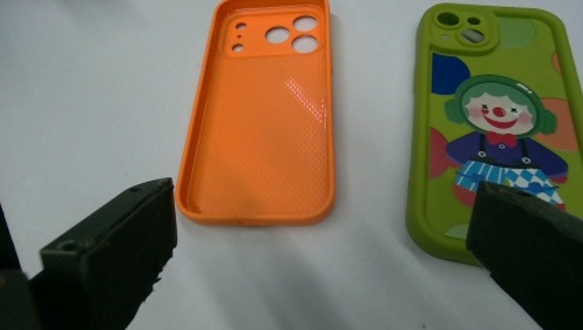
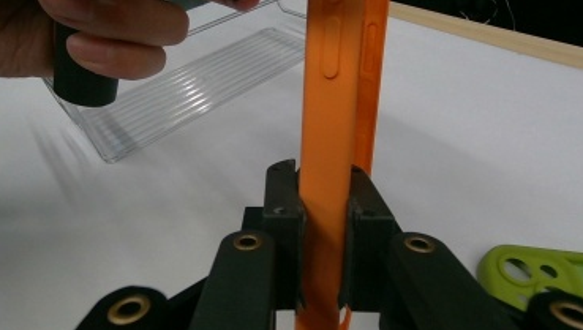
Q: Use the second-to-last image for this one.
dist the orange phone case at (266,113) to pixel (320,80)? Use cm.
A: ~3.8 cm
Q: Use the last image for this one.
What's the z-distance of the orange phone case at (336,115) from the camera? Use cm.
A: ~7.4 cm
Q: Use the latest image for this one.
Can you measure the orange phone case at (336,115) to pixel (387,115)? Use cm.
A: ~22.4 cm
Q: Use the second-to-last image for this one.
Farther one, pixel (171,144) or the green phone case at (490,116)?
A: pixel (171,144)
